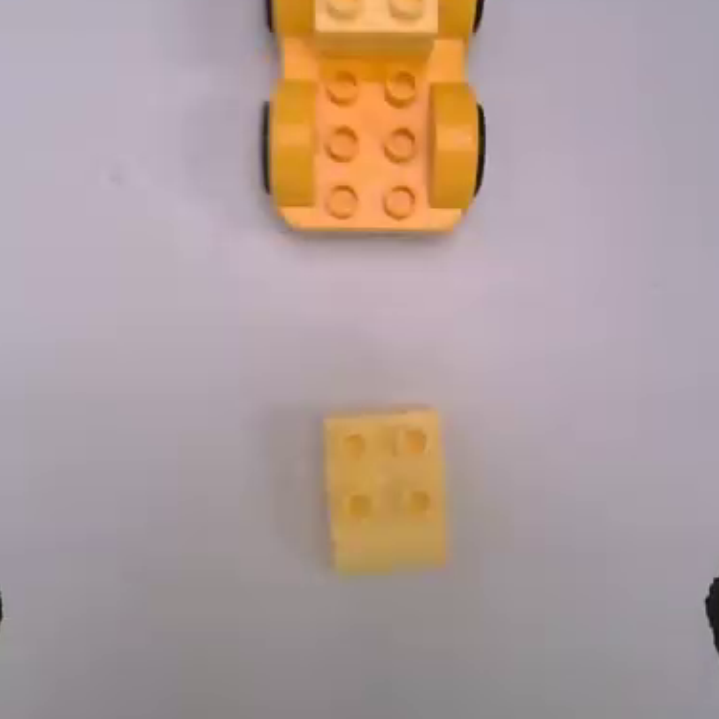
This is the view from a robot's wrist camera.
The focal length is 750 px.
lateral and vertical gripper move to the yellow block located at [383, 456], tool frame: right by 0.9 cm, down by 5.1 cm
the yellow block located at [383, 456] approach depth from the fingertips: 9.6 cm
